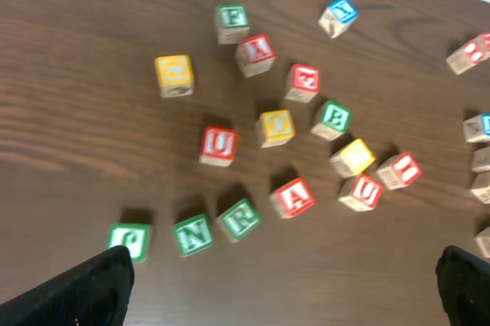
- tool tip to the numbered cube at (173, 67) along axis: 23 cm.
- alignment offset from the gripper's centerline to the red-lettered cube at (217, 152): Left by 6 cm, down by 6 cm.
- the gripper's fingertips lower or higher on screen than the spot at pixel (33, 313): Higher.
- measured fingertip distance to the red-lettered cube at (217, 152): 21 cm.
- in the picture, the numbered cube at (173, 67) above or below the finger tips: Above.
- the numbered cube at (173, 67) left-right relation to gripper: Left.
